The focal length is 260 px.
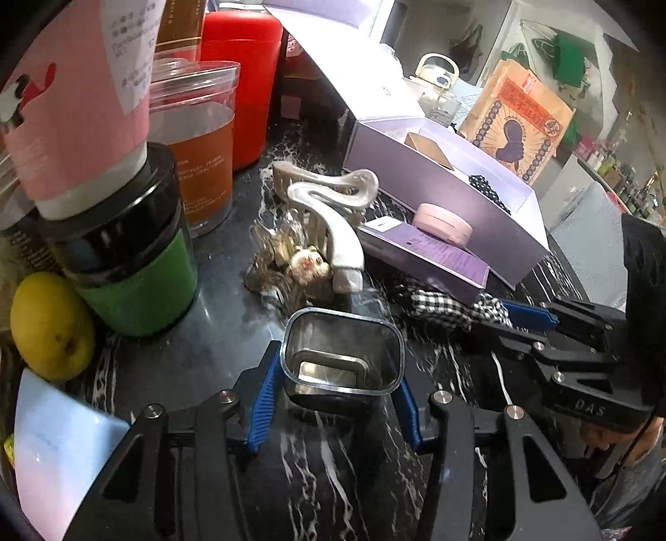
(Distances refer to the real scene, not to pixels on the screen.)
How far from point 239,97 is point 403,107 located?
241mm

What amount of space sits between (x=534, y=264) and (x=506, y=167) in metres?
0.260

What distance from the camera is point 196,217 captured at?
0.475ft

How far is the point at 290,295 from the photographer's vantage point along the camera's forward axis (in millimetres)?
136

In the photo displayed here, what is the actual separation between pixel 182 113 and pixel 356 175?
121mm

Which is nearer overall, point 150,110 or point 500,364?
point 150,110

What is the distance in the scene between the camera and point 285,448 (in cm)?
10.0

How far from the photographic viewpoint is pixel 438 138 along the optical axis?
0.352m

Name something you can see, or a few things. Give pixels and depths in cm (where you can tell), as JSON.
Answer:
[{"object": "black marble counter", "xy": [217, 333], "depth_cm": 12.5}, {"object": "red canister", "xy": [246, 79], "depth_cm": 14.4}, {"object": "orange-labelled clear jar", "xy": [200, 142]}, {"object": "black lid", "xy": [128, 229], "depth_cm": 6.8}, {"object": "small clear rectangular container", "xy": [344, 354]}, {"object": "printed paper bag", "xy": [520, 121], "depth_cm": 26.8}]

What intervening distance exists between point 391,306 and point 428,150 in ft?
0.715

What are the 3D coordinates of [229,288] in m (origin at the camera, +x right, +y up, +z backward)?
(-0.061, -0.004, -0.144)

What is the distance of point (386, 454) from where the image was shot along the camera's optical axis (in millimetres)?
107

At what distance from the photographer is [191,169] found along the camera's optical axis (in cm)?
11.8

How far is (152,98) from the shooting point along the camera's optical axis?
0.240 feet

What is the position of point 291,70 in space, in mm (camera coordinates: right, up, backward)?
(-58, 300, -269)

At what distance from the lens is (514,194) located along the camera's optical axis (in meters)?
0.324

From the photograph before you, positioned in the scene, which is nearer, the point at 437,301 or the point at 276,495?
the point at 276,495
